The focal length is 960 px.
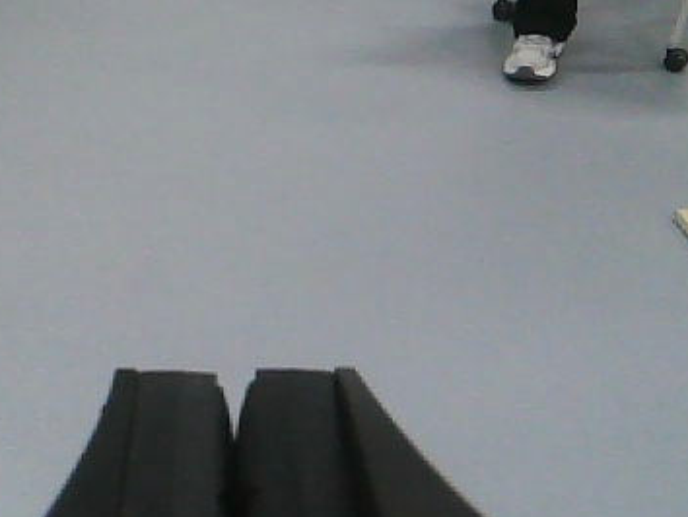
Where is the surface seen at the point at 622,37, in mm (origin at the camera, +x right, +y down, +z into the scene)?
(704, -565, 2531)

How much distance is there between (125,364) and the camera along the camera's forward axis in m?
1.398

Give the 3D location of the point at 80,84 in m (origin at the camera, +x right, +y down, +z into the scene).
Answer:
(-0.595, -0.393, 2.120)

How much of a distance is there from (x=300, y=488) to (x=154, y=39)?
2.337 meters

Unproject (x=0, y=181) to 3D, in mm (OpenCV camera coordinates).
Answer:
(-651, -144, 1778)

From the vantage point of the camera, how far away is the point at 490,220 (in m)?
1.804

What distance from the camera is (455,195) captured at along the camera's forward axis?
1.868m

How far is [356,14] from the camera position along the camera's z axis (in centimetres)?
255.3

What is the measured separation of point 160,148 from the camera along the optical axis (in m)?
1.921

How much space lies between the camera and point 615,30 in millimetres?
2562

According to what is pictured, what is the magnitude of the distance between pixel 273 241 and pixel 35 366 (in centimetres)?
48.4

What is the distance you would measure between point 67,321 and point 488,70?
1265mm

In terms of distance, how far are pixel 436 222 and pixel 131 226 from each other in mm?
552

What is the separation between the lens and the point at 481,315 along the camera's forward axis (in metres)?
1.582

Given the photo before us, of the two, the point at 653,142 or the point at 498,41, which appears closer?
the point at 653,142

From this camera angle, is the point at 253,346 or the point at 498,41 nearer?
the point at 253,346

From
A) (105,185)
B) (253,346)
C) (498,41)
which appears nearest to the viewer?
(253,346)

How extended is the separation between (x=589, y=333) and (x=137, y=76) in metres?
1.171

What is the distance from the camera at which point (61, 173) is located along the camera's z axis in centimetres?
181.3

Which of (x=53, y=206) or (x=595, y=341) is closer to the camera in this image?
(x=595, y=341)

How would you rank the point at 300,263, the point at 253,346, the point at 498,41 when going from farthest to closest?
the point at 498,41 → the point at 300,263 → the point at 253,346

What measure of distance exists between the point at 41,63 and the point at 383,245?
1.015 metres

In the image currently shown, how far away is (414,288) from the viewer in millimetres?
1626
